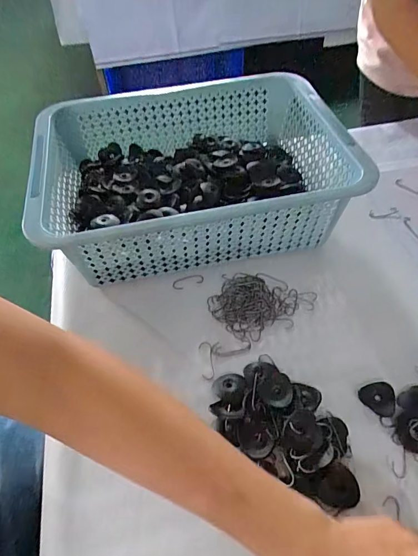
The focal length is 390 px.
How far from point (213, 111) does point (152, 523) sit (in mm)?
556

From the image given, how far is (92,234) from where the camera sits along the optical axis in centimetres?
39.3

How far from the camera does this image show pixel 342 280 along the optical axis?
48.5 centimetres

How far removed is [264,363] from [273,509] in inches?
7.05

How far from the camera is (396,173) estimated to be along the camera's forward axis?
62.0 centimetres

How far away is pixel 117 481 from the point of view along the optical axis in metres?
0.362

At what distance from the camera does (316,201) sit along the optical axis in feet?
1.397

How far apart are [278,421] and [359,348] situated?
13.3 centimetres

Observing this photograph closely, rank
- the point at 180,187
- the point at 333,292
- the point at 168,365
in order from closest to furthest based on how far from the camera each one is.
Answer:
the point at 168,365 → the point at 333,292 → the point at 180,187

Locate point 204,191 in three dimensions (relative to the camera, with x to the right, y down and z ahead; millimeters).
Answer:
(-6, -118, 526)

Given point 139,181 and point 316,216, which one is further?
point 139,181

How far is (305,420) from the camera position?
36.4cm

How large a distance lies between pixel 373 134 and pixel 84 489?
2.299 feet

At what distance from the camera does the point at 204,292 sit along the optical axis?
1.583 feet

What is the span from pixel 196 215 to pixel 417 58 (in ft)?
1.785

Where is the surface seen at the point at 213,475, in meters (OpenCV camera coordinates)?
(0.003, 0.131, 0.255)

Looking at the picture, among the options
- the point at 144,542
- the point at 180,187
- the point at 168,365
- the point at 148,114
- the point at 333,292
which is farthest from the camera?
the point at 148,114

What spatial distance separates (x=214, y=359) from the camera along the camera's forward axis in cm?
42.8

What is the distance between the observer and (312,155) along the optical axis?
0.547 metres

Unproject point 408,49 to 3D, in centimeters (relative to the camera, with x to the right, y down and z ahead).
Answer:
(33.0, -38.0, 64.0)

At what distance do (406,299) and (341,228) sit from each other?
0.428 ft

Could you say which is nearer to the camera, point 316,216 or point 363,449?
point 363,449
